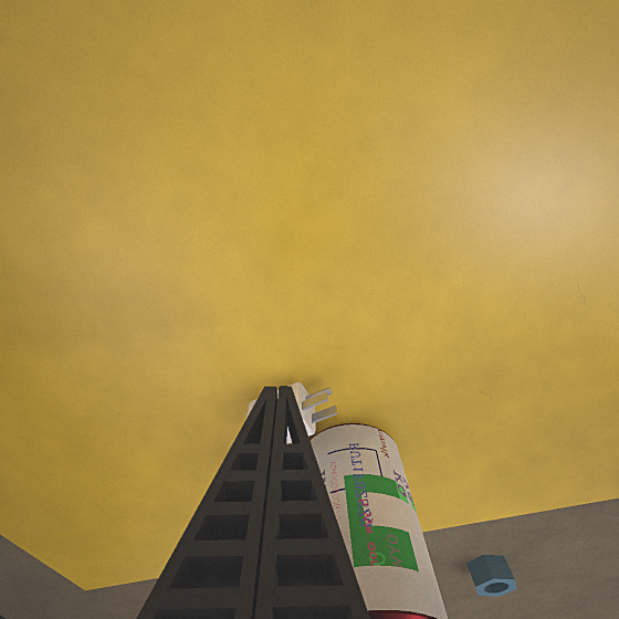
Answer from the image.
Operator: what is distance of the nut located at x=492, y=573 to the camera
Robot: About 31.2 cm
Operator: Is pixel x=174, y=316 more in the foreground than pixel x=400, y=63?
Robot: No
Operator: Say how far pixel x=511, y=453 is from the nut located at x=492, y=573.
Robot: About 16.3 cm
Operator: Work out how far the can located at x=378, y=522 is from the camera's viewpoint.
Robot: About 16.7 cm
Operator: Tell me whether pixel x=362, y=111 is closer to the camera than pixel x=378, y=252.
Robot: Yes
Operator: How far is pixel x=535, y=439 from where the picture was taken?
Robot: About 24.0 cm
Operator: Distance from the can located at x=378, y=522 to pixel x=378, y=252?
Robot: About 14.4 cm
